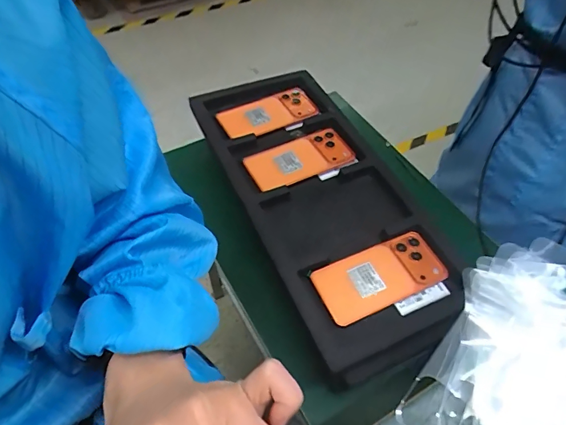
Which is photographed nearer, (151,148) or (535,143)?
(151,148)

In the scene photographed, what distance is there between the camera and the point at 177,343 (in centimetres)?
24.4

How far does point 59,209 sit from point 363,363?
0.346m

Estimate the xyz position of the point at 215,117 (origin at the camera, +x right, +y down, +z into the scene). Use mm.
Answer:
(-108, -151, 633)

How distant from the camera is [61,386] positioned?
0.990ft

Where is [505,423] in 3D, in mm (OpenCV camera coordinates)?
(141, 133, 251)

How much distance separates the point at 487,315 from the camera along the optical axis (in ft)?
0.947

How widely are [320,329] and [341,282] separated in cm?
6.9

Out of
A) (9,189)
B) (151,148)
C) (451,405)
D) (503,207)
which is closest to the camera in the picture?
(9,189)

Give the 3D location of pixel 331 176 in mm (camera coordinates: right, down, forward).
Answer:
(71, -53, 588)

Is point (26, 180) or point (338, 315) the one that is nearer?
point (26, 180)

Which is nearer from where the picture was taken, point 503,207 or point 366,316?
point 366,316

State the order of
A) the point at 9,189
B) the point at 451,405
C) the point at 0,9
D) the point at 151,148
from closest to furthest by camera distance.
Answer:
the point at 0,9 < the point at 9,189 < the point at 451,405 < the point at 151,148

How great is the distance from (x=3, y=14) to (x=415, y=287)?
456 millimetres

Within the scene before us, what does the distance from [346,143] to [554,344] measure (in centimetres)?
41.2

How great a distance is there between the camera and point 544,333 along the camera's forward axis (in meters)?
0.279

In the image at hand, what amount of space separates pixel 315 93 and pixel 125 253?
473 mm

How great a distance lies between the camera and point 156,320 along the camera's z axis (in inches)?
9.51

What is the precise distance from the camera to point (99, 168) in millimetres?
228

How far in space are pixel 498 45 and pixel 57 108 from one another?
27.30 inches

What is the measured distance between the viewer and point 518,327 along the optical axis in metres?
0.282

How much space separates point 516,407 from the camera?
255mm

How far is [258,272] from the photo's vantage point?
1.900 feet
